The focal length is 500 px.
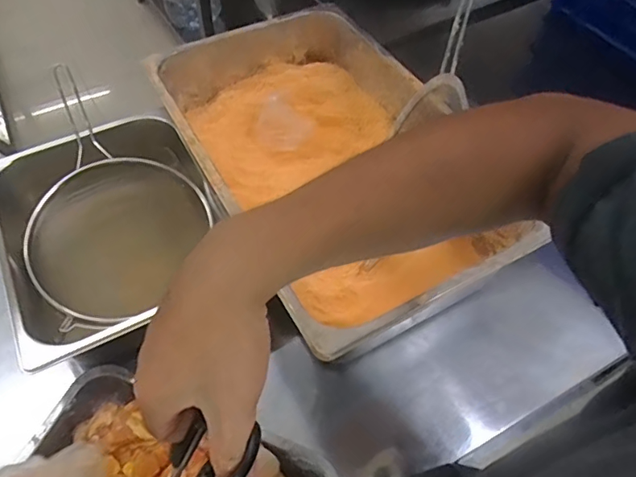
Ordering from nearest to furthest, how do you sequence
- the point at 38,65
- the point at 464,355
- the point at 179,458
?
1. the point at 179,458
2. the point at 464,355
3. the point at 38,65

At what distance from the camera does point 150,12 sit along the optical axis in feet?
7.886

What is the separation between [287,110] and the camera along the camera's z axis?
2.444 feet

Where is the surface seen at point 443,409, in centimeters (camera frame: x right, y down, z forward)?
(15.5, 21.1, 61.5)

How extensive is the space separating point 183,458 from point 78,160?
49.0 centimetres

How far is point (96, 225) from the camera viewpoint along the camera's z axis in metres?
0.683

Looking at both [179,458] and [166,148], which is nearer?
[179,458]

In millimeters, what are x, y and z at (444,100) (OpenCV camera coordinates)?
(165, -180, 647)

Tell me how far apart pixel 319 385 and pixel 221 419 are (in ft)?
1.211

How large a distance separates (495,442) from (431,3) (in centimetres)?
107.6

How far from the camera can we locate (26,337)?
1.674 feet

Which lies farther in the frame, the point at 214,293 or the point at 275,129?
the point at 275,129

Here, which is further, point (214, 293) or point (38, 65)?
point (38, 65)

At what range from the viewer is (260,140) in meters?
0.748

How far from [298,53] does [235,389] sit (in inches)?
26.20

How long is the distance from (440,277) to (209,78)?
1.531 feet

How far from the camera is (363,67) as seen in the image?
0.766m

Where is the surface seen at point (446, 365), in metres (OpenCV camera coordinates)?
(0.162, 0.161, 0.631)

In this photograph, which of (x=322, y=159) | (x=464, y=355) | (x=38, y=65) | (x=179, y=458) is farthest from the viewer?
(x=38, y=65)

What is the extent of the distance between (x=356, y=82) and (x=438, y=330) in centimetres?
41.2

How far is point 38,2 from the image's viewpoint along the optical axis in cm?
227.0

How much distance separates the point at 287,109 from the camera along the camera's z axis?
29.32 inches

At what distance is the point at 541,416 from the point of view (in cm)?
56.9
